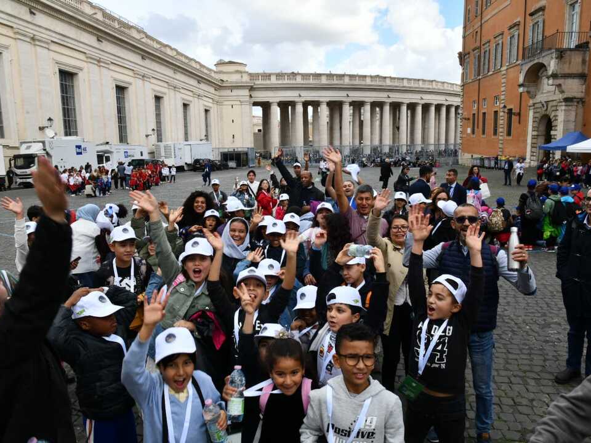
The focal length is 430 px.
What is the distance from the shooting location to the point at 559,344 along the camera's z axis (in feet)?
18.2

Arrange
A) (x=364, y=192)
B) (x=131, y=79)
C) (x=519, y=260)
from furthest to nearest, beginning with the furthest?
(x=131, y=79) > (x=364, y=192) > (x=519, y=260)

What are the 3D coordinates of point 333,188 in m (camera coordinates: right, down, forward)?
(0.68, -0.59, 7.65)

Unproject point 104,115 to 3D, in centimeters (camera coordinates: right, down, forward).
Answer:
(-1645, -917, 3640)

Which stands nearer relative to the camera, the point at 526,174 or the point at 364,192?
the point at 364,192

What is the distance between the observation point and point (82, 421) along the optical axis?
389cm

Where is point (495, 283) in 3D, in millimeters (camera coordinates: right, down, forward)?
(1650, 511, 3546)

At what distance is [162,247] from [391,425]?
2.61 m

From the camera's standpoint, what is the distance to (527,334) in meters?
5.87

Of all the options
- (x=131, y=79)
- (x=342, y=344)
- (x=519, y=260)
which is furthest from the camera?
(x=131, y=79)

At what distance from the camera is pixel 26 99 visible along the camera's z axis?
2803 centimetres

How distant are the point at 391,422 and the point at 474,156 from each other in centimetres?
4394

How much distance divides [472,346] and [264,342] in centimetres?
176

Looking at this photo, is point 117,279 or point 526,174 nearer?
point 117,279

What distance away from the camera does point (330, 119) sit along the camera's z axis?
73365 mm

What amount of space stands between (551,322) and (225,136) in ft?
202

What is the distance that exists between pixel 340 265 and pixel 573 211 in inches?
328

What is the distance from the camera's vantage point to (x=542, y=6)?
2790 centimetres

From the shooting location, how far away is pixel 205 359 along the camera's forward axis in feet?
10.9

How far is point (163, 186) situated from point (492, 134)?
28.1 m

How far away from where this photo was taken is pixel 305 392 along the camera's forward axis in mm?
2715

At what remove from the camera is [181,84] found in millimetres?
51415

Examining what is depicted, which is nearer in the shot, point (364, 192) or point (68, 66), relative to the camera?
point (364, 192)
